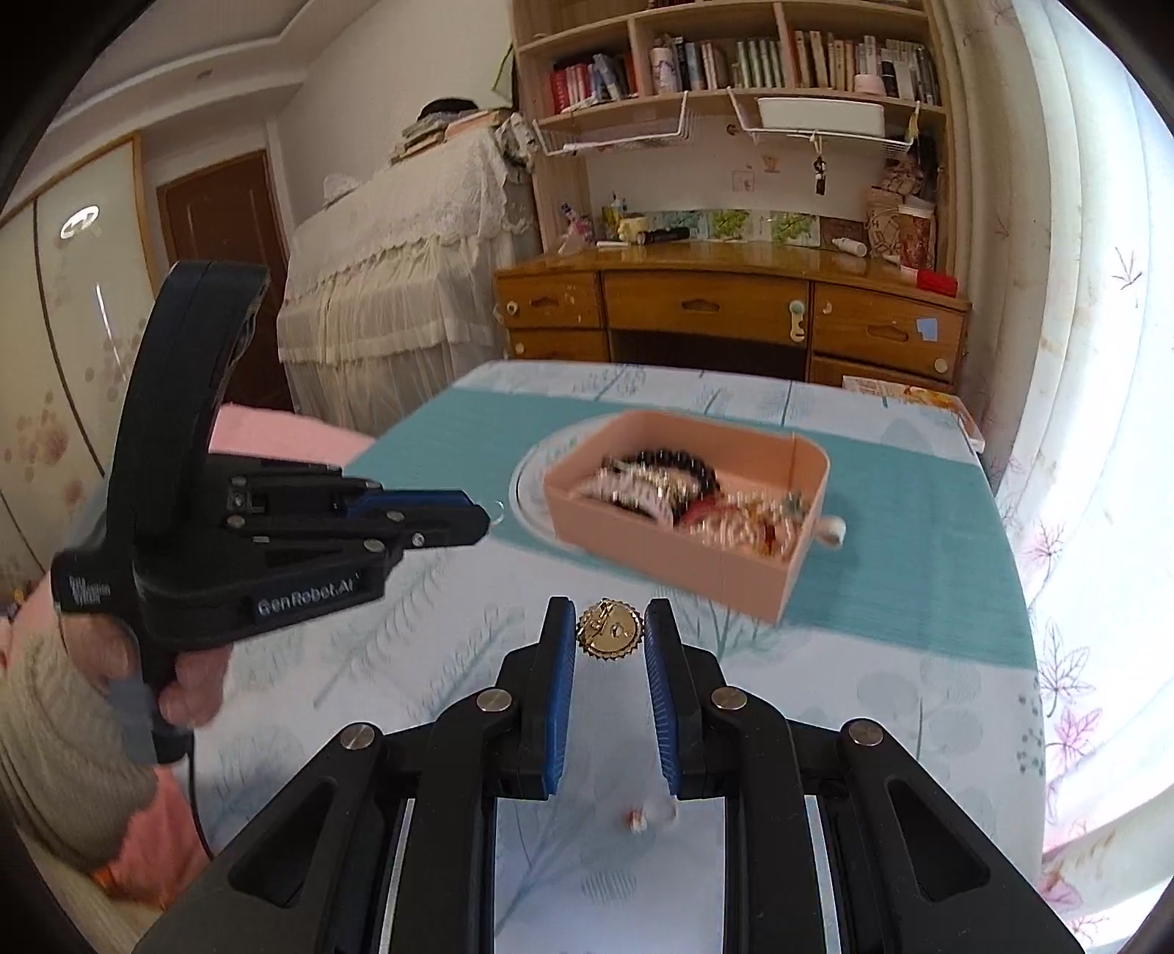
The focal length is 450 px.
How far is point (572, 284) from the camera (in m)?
1.024
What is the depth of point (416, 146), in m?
1.137
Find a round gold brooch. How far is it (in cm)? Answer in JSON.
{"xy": [610, 632], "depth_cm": 12.5}
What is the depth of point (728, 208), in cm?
117.2
